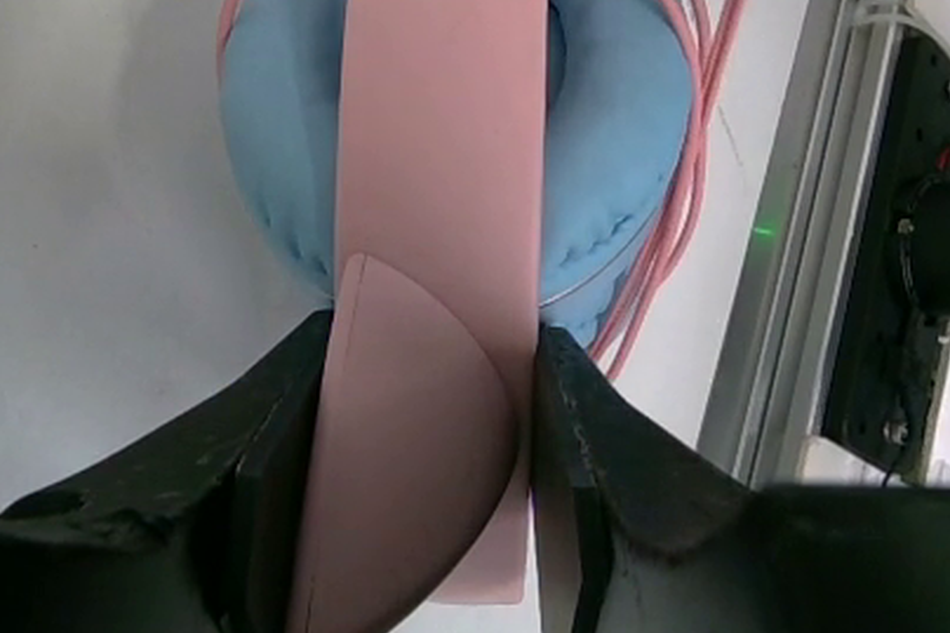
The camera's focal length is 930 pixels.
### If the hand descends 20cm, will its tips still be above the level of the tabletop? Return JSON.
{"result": false}

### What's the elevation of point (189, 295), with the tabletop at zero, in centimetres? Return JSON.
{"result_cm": 0.0}

